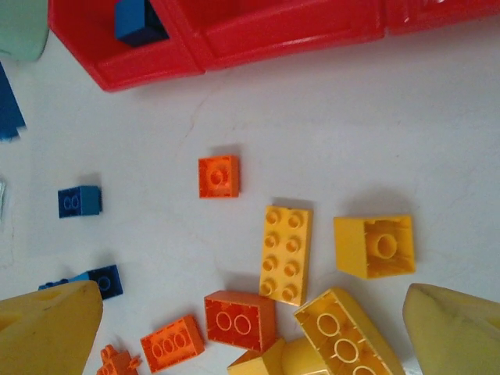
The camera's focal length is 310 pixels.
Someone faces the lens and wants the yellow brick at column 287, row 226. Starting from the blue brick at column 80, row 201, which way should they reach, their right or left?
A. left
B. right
A
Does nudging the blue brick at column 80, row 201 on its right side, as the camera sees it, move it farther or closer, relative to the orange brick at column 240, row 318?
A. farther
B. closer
A
